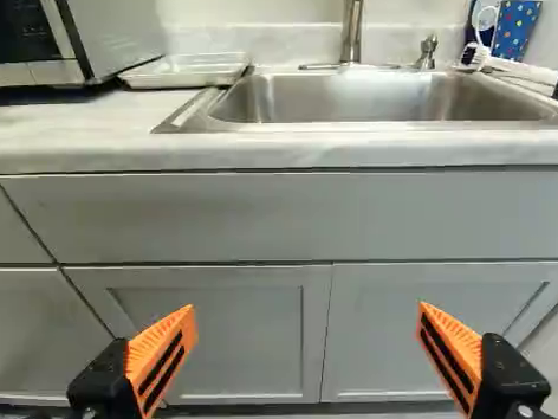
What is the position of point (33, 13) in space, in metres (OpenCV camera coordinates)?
(-0.363, -0.288, 0.478)

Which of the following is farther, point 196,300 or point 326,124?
point 196,300

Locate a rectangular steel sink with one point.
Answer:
[388, 97]

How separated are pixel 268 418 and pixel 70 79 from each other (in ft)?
3.034

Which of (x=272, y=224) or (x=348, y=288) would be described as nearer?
(x=272, y=224)

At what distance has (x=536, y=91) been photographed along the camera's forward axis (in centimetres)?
50.4

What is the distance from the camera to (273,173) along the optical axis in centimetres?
37.3

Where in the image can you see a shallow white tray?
[188,69]

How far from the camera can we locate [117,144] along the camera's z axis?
375 mm

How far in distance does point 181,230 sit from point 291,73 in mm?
517

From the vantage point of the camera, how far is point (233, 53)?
851 millimetres

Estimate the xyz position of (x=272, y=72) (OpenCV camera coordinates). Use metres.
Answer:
(-0.013, -0.341, 0.770)

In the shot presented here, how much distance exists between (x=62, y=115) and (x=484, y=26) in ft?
3.041

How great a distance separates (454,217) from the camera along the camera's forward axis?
1.284 ft

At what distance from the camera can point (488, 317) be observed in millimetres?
512

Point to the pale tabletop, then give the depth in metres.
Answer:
(70, 135), 0.403 metres

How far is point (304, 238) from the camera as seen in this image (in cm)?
42.6

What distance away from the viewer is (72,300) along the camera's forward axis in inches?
20.82

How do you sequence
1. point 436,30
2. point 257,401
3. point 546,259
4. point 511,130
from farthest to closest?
point 436,30, point 257,401, point 546,259, point 511,130

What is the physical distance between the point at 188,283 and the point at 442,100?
2.401ft
